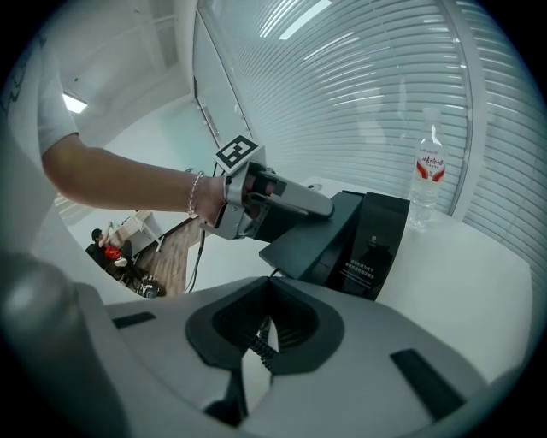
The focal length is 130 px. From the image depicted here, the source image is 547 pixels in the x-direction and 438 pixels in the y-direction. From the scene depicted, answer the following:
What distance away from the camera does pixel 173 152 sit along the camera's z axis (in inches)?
78.42

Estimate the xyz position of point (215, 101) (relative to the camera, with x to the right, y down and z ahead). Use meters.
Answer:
(-0.620, -1.216, 1.038)

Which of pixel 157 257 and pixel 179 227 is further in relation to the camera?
pixel 179 227

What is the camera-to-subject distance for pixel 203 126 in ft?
6.742

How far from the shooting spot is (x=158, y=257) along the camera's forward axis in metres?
1.672

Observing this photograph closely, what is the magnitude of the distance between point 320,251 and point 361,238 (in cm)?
7.9

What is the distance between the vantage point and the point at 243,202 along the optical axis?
0.567ft

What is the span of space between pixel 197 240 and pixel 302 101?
2.004 m

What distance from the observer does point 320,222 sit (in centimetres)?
16.1

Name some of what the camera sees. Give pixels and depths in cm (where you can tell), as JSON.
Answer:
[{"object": "coiled cord", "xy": [262, 346]}, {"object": "black handset", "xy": [312, 236], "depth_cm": 14.7}, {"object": "clear water bottle", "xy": [429, 167]}]

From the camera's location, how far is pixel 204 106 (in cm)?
184.0

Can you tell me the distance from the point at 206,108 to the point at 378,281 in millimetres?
3096

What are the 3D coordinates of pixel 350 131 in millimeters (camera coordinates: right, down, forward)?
(243, -267, 331)

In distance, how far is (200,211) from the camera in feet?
0.601

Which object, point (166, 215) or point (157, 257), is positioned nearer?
point (157, 257)

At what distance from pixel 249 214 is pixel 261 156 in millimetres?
87

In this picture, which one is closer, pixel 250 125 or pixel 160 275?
pixel 250 125

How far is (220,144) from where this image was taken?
226.9 centimetres
